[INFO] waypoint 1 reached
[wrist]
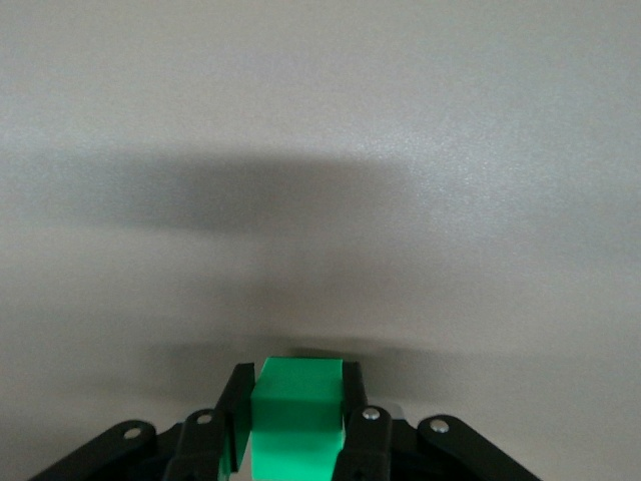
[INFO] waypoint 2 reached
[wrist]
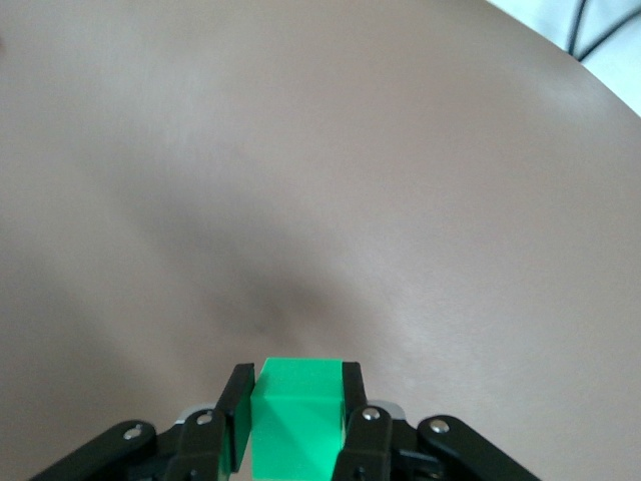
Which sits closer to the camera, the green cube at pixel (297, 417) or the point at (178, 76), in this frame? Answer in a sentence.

That would be the green cube at pixel (297, 417).

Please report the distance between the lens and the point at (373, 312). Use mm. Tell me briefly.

288 mm from the camera.

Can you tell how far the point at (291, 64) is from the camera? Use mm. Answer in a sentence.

The camera is 319 mm from the point at (291, 64).

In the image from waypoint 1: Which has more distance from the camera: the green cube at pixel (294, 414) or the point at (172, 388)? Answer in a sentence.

The point at (172, 388) lies farther out.

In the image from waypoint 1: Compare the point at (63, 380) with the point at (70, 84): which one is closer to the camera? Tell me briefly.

Going with the point at (70, 84).

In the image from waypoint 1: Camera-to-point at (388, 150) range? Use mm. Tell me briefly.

Approximately 160 mm.

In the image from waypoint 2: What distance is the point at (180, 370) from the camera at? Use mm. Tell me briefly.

Approximately 294 mm.

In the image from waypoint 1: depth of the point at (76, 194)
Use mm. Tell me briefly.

Maybe 173 mm.

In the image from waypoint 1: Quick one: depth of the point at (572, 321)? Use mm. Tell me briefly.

Approximately 167 mm.

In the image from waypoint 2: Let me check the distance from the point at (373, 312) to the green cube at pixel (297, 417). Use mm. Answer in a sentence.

They're about 153 mm apart.

